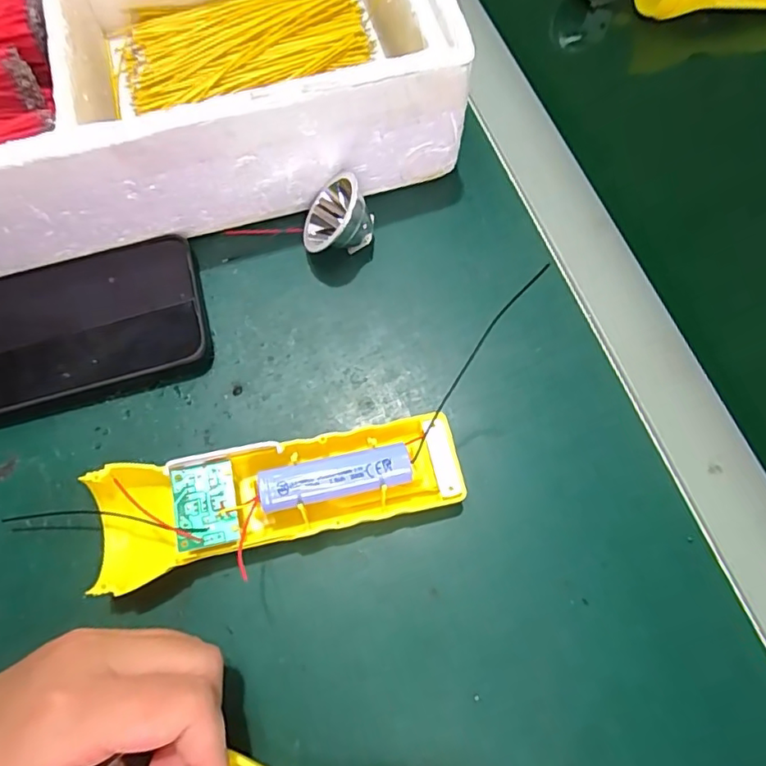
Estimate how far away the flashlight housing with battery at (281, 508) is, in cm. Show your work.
Edge pixels: (102, 535), (454, 439)
True span ~ 16.5 cm
Apparent span = sqrt((454 - 102)**2 + (535 - 439)**2) = 365 px
Focal length ~ 540 px
Depth = focal length * true span / apparent span = 540 * 16.5 / 365 = 24.4 cm
